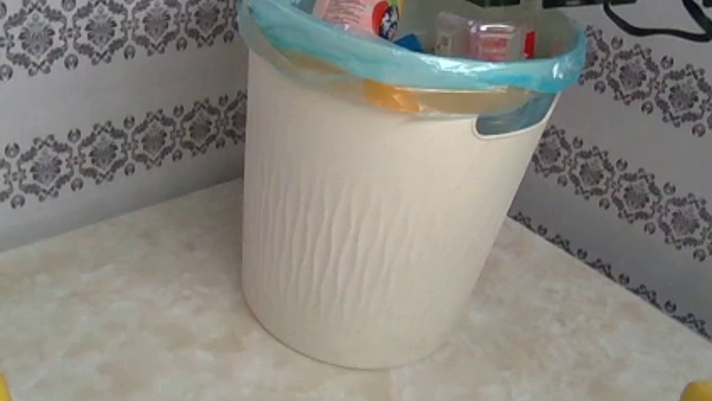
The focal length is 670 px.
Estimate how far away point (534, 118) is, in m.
0.474
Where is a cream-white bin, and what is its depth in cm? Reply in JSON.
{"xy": [377, 208], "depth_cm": 47.8}
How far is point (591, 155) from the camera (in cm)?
81.2
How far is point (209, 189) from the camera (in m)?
0.774
